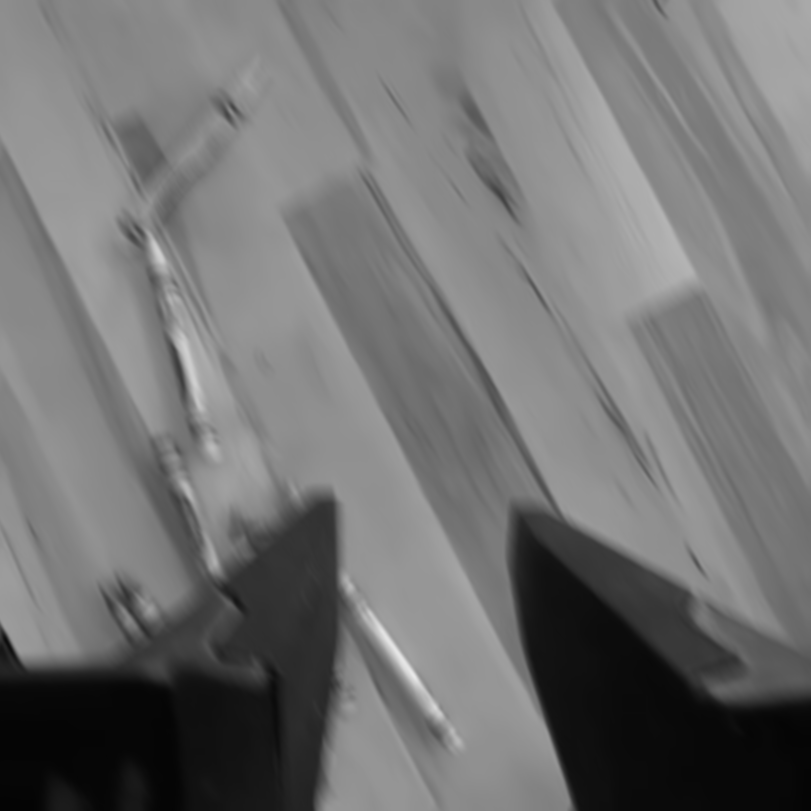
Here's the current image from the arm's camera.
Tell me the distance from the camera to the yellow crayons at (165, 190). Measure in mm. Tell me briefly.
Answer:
Estimated at 295 mm.
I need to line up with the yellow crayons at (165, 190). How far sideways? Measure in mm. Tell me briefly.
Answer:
Should be 95 mm to the left.
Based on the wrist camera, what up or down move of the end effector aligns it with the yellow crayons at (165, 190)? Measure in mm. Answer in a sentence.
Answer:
Go 34 mm up.
